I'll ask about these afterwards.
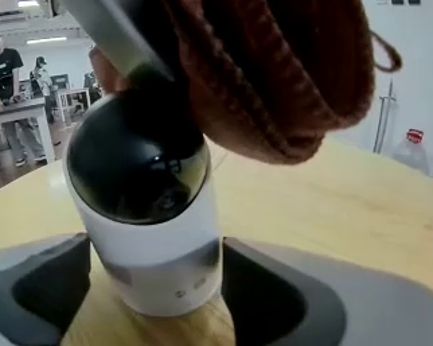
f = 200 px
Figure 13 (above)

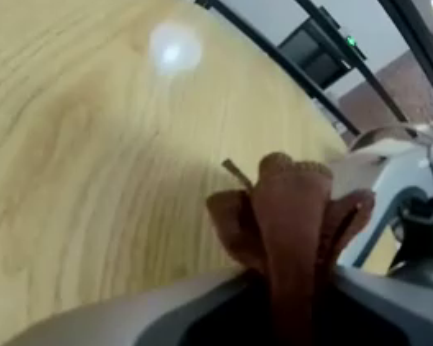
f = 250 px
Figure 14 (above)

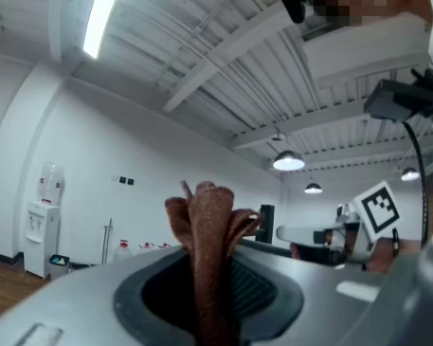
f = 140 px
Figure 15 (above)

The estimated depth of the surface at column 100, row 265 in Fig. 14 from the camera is 118 millimeters.
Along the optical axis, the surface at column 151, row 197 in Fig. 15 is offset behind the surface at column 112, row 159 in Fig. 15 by 356 millimeters.
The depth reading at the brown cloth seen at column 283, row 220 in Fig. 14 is 91 millimeters.
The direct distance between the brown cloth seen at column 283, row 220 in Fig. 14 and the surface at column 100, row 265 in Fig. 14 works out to 89 millimeters.
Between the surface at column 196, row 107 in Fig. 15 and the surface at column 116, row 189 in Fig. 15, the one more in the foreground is the surface at column 116, row 189 in Fig. 15.
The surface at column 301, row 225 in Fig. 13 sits 211 millimeters from the camera.
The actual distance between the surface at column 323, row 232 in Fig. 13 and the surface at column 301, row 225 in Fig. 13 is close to 22 millimeters.
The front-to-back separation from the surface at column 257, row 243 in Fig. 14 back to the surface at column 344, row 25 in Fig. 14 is 3510 millimeters.
